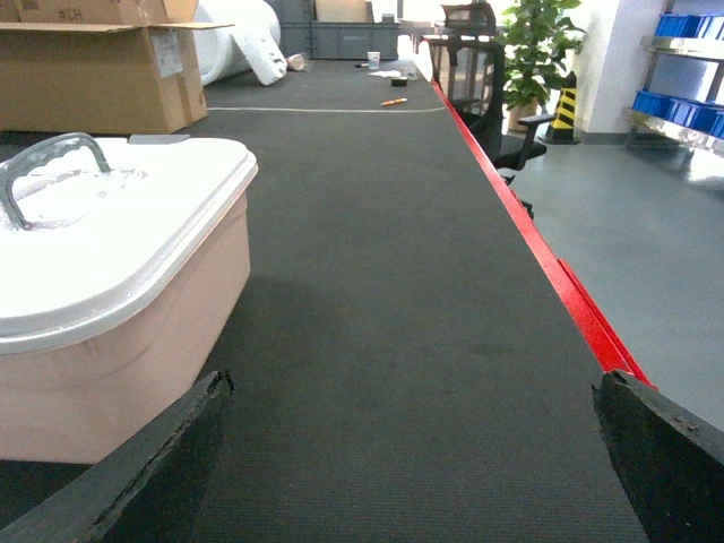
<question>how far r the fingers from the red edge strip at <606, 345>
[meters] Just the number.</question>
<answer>0.419</answer>
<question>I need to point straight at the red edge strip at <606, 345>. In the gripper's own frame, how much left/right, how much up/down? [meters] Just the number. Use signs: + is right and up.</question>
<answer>[0.225, -0.211]</answer>
